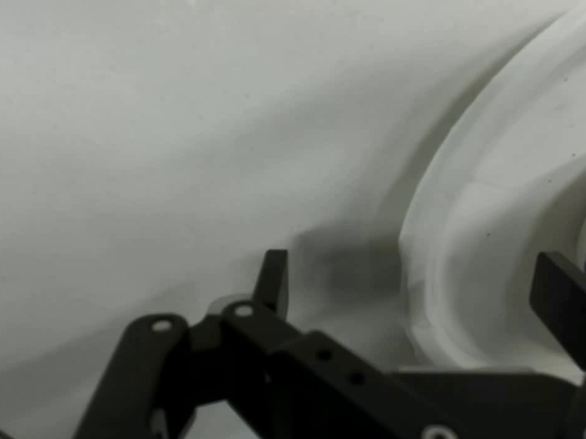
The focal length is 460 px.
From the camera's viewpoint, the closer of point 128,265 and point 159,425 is point 159,425.
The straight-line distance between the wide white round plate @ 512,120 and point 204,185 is 12.2cm.
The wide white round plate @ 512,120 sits 17.4cm from the camera.
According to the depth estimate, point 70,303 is 18.8cm from the camera.
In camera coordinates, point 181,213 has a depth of 17.5cm.
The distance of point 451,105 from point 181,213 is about 11.0cm.
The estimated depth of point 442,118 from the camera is 17.1cm.
